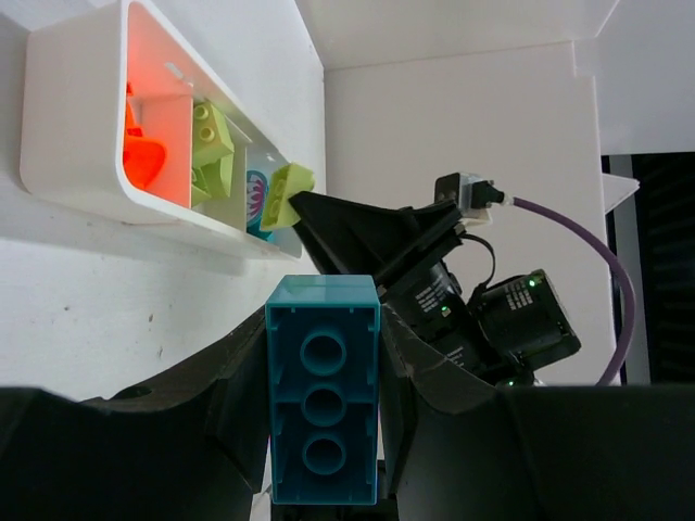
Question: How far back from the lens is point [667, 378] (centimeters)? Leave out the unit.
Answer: 308.9

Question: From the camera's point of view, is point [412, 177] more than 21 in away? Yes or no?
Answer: yes

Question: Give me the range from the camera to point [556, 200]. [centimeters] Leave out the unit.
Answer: 82.1

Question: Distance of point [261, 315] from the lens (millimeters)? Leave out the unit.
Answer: 130

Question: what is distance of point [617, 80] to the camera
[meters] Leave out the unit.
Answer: 0.958

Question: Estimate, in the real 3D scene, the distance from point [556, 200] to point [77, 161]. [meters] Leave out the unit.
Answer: 0.831

